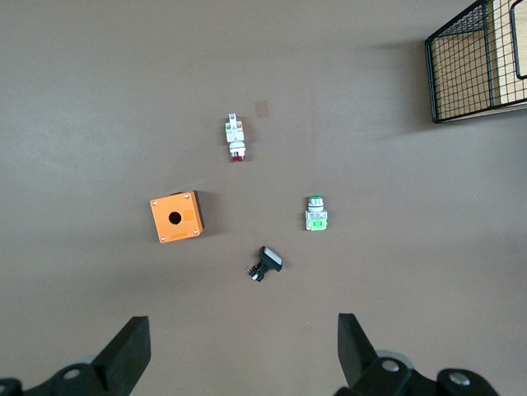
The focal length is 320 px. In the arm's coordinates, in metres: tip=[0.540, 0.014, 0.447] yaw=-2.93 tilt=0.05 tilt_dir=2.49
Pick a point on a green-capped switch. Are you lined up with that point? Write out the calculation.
Green-capped switch: pixel (314, 213)
Going straight down, the gripper lands at: (253, 205)
Gap right in the image ≈ 0.114 m
Gap up in the image ≈ -0.015 m
Image right, in the arm's axes = (cos(yaw), sin(yaw)) = (cos(-2.93), sin(-2.93)) = (-0.978, -0.210)
Image up, in the arm's axes = (-sin(yaw), cos(yaw)) = (0.210, -0.978)
Move = gap right × image right + gap up × image up = 0.114 × (-0.978, -0.210) + (-0.015) × (0.210, -0.978) = (-0.115, -0.009) m
Goal = tip + move = (0.540, 0.014) + (-0.115, -0.009) = (0.425, 0.005) m
Length of the move = √((-0.115)² + (-0.009)²) = 0.115 m
Lined up (within 0.02 m)? 0.115 ≥ 0.02, so no
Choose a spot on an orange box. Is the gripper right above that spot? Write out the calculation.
Orange box: pixel (174, 216)
Going straight down, the gripper lands at: (253, 205)
Gap right in the image ≈ -0.137 m
Gap up in the image ≈ -0.009 m
Image right, in the arm's axes = (cos(yaw), sin(yaw)) = (cos(-2.93), sin(-2.93)) = (-0.978, -0.210)
Image up, in the arm's axes = (-sin(yaw), cos(yaw)) = (0.210, -0.978)
Move = gap right × image right + gap up × image up = -0.137 × (-0.978, -0.210) + (-0.009) × (0.210, -0.978) = (0.132, 0.038) m
Goal = tip + move = (0.540, 0.014) + (0.132, 0.038) = (0.672, 0.052) m
Length of the move = √(0.132² + 0.038²) = 0.137 m
Lined up (within 0.02 m)? 0.137 ≥ 0.02, so no
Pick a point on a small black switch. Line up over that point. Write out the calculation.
Small black switch: pixel (265, 264)
Going straight down, the gripper lands at: (253, 205)
Gap right in the image ≈ 0.020 m
Gap up in the image ≈ -0.111 m
Image right, in the arm's axes = (cos(yaw), sin(yaw)) = (cos(-2.93), sin(-2.93)) = (-0.978, -0.210)
Image up, in the arm's axes = (-sin(yaw), cos(yaw)) = (0.210, -0.978)
Move = gap right × image right + gap up × image up = 0.020 × (-0.978, -0.210) + (-0.111) × (0.210, -0.978) = (-0.043, 0.104) m
Goal = tip + move = (0.540, 0.014) + (-0.043, 0.104) = (0.497, 0.118) m
Length of the move = √((-0.043)² + 0.104²) = 0.113 m
Already lined up (within 0.02 m)? 0.113 ≥ 0.02, so no
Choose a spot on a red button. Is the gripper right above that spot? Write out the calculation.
Red button: pixel (236, 137)
Going straight down, the gripper lands at: (253, 205)
Gap right in the image ≈ -0.026 m
Gap up in the image ≈ 0.126 m
Image right, in the arm's axes = (cos(yaw), sin(yaw)) = (cos(-2.93), sin(-2.93)) = (-0.978, -0.210)
Image up, in the arm's axes = (-sin(yaw), cos(yaw)) = (0.210, -0.978)
Move = gap right × image right + gap up × image up = -0.026 × (-0.978, -0.210) + 0.126 × (0.210, -0.978) = (0.052, -0.118) m
Goal = tip + move = (0.540, 0.014) + (0.052, -0.118) = (0.592, -0.104) m
Length of the move = √(0.052² + (-0.118)²) = 0.129 m
Lined up (within 0.02 m)? 0.129 ≥ 0.02, so no
